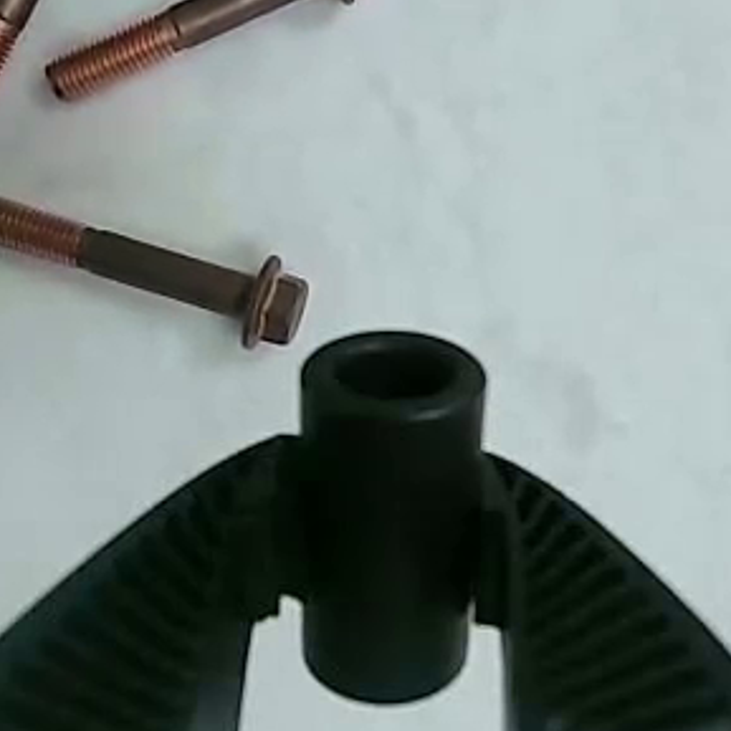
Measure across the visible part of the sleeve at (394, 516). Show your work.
Actual size ≈ 4.6 cm
Edges: (388, 331), (402, 703)
Size in the image = √((402 − 388)² + (703 − 331)²) = 372 px
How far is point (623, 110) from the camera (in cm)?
26.0
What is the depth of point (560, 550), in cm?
11.9
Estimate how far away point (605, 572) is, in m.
0.114
